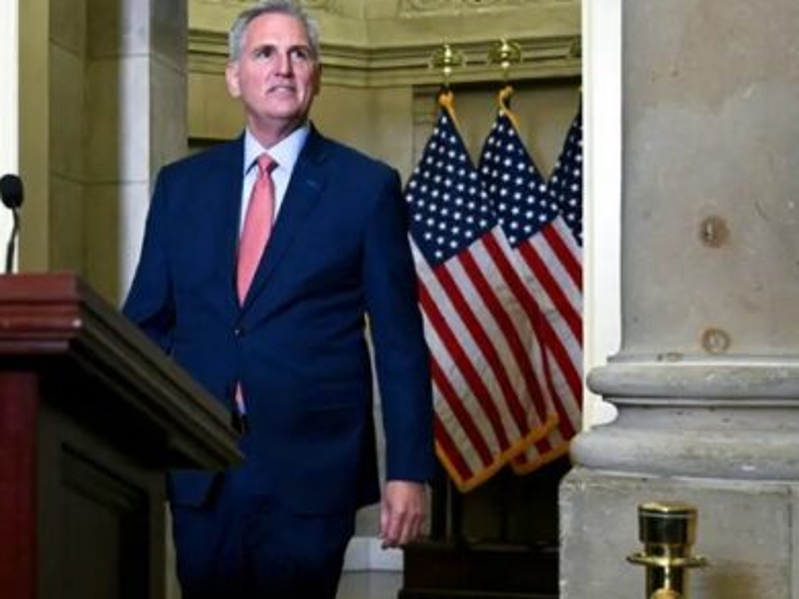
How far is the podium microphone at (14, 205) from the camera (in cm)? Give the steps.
Opposite edges: (5, 173), (12, 274)
Physical size across the view ~ 12.3 cm
Size in the image = sqrt((12 - 5)**2 + (274 - 173)**2) = 101 px
Focal length ~ 1540 px
Depth = focal length * physical size / size in the image = 1540 * 12.3 / 101 = 187.5 cm
